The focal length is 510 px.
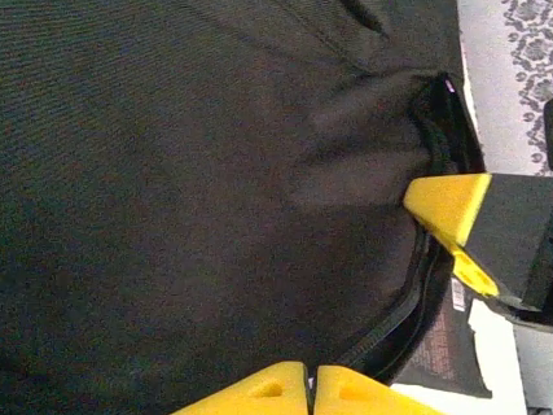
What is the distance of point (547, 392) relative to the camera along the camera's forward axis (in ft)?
2.211

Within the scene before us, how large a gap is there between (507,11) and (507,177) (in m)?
0.609

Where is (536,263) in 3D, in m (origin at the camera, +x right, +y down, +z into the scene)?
(0.114, 0.025, 0.217)

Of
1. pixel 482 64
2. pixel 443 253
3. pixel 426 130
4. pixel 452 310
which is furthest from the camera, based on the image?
pixel 482 64

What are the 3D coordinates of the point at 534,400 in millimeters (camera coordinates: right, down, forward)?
(359, 268, 685)

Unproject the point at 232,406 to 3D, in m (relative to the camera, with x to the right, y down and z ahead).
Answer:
(-0.006, 0.029, 0.075)

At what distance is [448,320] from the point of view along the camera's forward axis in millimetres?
468

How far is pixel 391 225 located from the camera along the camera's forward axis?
0.255m

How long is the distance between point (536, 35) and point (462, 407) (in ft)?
1.708

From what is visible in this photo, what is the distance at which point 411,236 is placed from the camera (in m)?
0.253

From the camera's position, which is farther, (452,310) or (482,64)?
(482,64)

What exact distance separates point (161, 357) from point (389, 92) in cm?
19.0

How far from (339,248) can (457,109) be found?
0.119 metres

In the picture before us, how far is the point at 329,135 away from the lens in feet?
0.853

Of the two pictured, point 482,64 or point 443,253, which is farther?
point 482,64

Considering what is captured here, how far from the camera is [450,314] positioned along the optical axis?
1.559 ft

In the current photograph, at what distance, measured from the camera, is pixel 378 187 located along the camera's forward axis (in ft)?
0.859

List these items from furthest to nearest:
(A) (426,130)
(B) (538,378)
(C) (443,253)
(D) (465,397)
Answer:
1. (B) (538,378)
2. (D) (465,397)
3. (A) (426,130)
4. (C) (443,253)

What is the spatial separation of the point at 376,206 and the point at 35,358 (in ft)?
0.558

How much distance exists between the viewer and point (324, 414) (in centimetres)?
7.2

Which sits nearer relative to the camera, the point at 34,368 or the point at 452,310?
the point at 34,368

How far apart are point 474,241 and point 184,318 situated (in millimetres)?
127

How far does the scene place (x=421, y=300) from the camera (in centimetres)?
24.0
